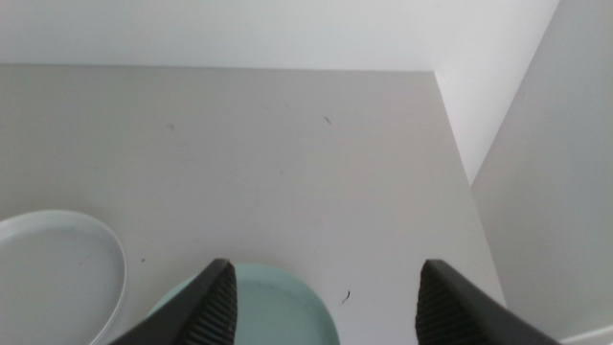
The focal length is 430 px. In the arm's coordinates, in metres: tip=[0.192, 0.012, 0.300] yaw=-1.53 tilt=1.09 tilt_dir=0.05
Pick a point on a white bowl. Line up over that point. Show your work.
White bowl: at (57, 273)
Where the gripper would land: below the picture
Error right in the picture ≈ -0.265 m
Error up in the picture ≈ 0.164 m
Picture right, in the arm's axes = (cos(yaw), sin(yaw)) = (cos(-1.53), sin(-1.53)) = (0.041, -0.999)
Picture up, in the arm's axes = (-sin(yaw), cos(yaw)) = (0.999, 0.041)
Move = error right · picture right + error up · picture up = -0.265 · (0.041, -0.999) + 0.164 · (0.999, 0.041) = (0.153, 0.271) m
New position = tip + move = (0.192, 0.012) + (0.153, 0.271) = (0.345, 0.283) m
Distance to move = √(0.153² + 0.271²) = 0.311 m
Lined up to begin with (within 0.02 m)? 0.311 ≥ 0.02, so no
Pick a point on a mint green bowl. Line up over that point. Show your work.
Mint green bowl: at (259, 307)
Where the gripper would land: below the picture
Error right in the picture ≈ -0.058 m
Error up in the picture ≈ 0.133 m
Picture right, in the arm's axes = (cos(yaw), sin(yaw)) = (cos(-1.53), sin(-1.53)) = (0.041, -0.999)
Picture up, in the arm's axes = (-sin(yaw), cos(yaw)) = (0.999, 0.041)
Move = error right · picture right + error up · picture up = -0.058 · (0.041, -0.999) + 0.133 · (0.999, 0.041) = (0.130, 0.063) m
New position = tip + move = (0.192, 0.012) + (0.130, 0.063) = (0.322, 0.075) m
Distance to move = √(0.130² + 0.063²) = 0.144 m
Lined up to begin with (within 0.02 m)? 0.144 ≥ 0.02, so no
